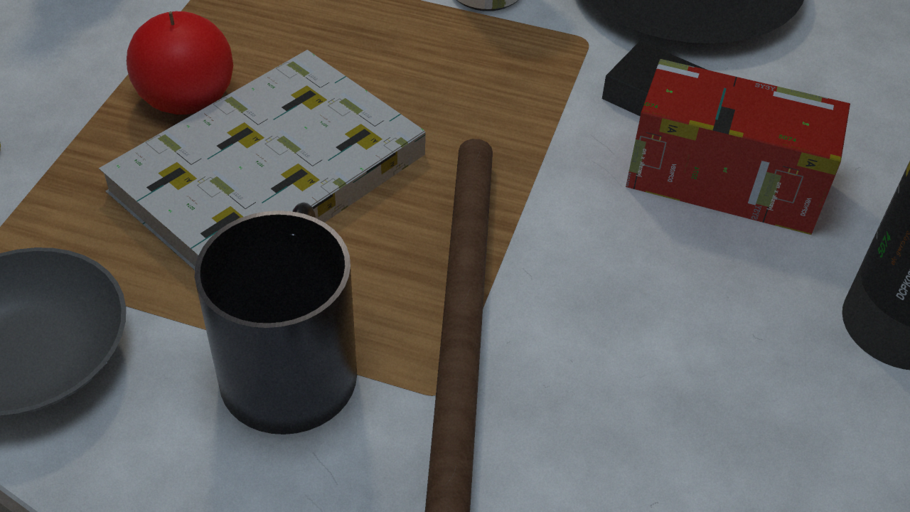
Q: Depth of the surface at [303, 333] from the viewer? Measure in cm. Answer in a sentence.
A: The surface at [303, 333] sits about 59.1 cm away.
Q: Is it more than 140 cm from the camera to the box at [738, 146]?
A: No.
Q: Guess how far the book at [264, 155] is from the lens. Measure in cm. Answer in a sentence.
A: It's 78.1 cm away.
